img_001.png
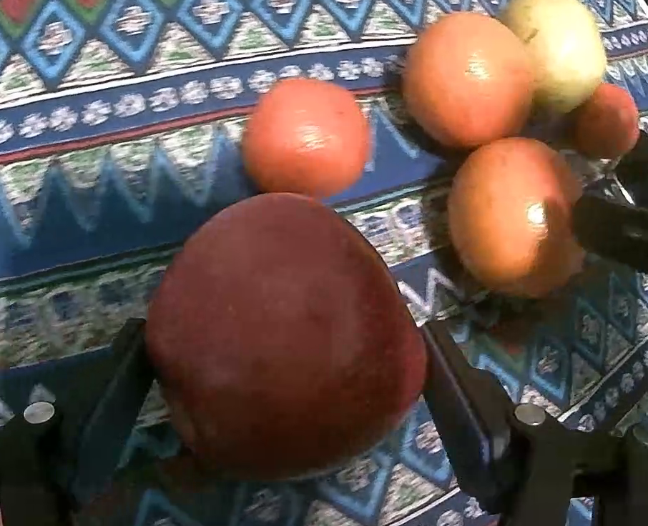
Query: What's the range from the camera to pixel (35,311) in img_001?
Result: 12.9 cm
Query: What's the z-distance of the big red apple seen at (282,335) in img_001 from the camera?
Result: 8.2 cm
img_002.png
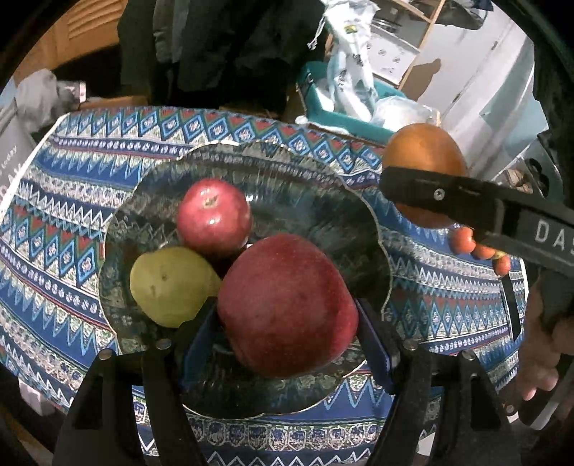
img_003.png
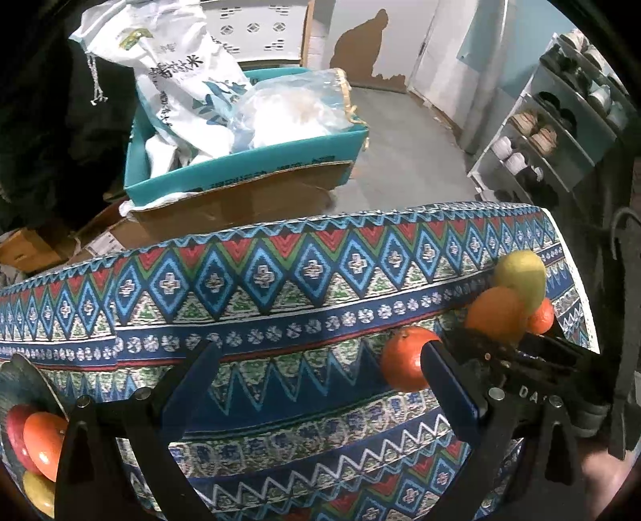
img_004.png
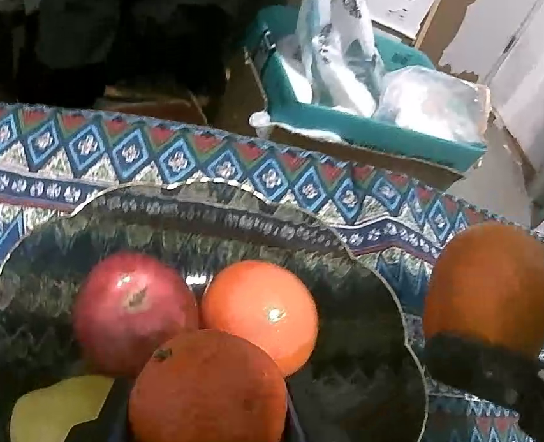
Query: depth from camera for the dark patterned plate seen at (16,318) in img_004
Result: 19.5 cm
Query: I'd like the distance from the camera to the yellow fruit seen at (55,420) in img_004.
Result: 12.7 cm
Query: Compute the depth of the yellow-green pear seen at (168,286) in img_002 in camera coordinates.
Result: 12.9 cm
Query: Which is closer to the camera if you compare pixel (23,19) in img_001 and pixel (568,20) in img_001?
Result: Pixel (23,19) in img_001
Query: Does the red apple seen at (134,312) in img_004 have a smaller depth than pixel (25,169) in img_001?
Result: No
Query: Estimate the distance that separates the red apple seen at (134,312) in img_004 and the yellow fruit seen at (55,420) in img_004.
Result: 6.2 cm
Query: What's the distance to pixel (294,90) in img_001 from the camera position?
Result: 14.1 cm
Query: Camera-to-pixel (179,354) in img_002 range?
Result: 6.4 cm
